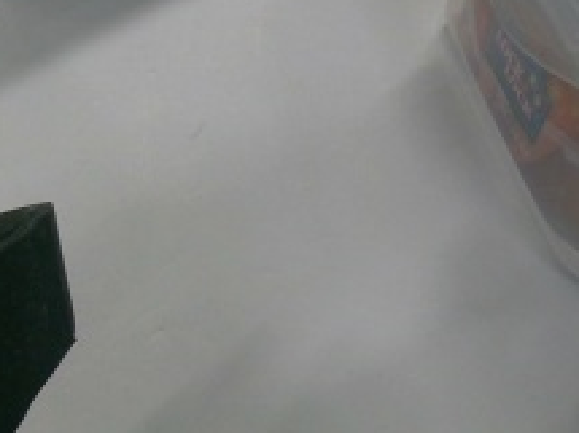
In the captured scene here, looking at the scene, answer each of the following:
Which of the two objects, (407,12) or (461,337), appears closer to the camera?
(461,337)

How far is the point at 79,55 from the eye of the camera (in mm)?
195

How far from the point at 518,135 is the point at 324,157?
0.173 feet

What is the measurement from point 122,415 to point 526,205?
11.5 cm

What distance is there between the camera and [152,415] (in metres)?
0.126

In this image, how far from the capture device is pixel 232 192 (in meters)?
0.161

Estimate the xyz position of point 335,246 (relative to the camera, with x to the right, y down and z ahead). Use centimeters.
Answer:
(1.2, 0.8, 15.1)

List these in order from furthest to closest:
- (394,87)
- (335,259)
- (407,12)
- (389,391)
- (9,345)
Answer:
(407,12) > (394,87) > (335,259) > (389,391) > (9,345)

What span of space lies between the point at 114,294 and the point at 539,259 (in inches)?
4.23

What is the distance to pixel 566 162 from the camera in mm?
137

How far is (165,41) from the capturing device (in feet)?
0.647

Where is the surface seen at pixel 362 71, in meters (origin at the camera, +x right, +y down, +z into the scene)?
(0.023, -0.046, 0.188)

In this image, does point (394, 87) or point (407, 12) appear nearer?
point (394, 87)

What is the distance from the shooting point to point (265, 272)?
14.7cm

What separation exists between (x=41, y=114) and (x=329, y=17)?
0.099 meters

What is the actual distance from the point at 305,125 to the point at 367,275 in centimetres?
5.3

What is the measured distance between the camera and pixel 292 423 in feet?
0.409

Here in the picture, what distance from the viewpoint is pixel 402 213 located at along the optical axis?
0.156m

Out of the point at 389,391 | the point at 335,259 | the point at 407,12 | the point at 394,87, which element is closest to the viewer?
the point at 389,391

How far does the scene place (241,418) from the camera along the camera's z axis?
126 mm

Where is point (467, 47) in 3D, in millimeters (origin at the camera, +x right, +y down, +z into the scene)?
(56, -53, 186)

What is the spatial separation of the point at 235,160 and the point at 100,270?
0.048 metres

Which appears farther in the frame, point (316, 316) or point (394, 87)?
point (394, 87)
